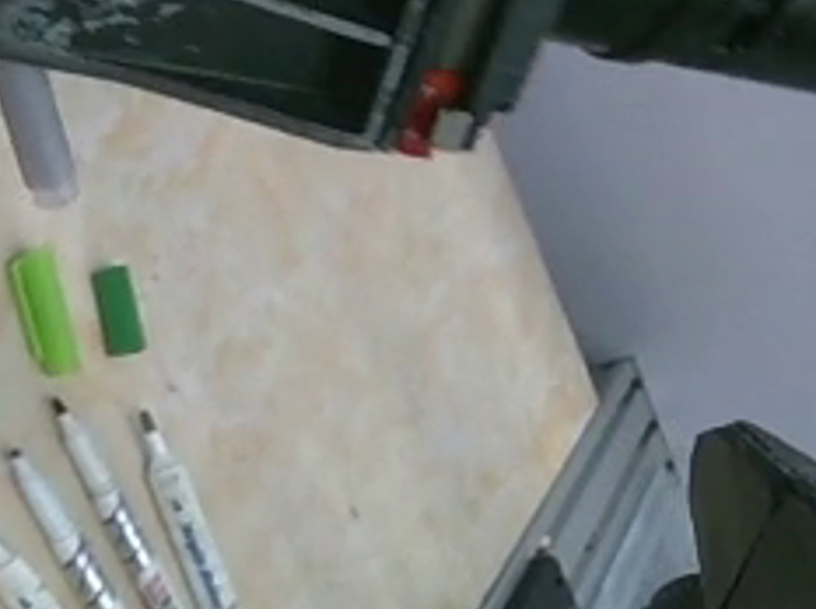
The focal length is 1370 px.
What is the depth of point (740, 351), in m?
0.84
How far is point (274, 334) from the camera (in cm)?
55.5
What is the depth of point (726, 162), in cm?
79.5
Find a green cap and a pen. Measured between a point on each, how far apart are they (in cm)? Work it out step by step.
Green cap: pixel (36, 278), depth: about 43.7 cm
Pen: pixel (50, 516), depth: about 41.8 cm
Offset in the image plane: about 7.3 cm
Depth offset = 43.7 - 41.8 = 1.9 cm
Straight-line distance = sqrt(offset in the image plane^2 + depth offset^2) = sqrt(7.3^2 + 1.9^2) = 7.5 cm
